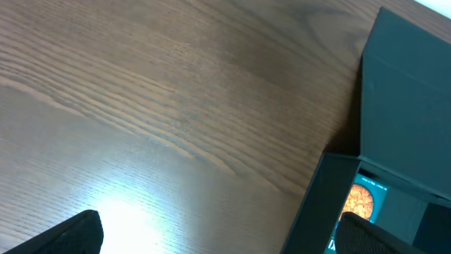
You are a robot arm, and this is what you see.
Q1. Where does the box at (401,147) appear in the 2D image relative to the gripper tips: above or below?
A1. above

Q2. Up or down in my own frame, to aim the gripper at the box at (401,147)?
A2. down

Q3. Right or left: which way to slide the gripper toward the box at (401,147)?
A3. right

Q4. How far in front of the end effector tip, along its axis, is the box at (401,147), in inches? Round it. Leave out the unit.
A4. 8

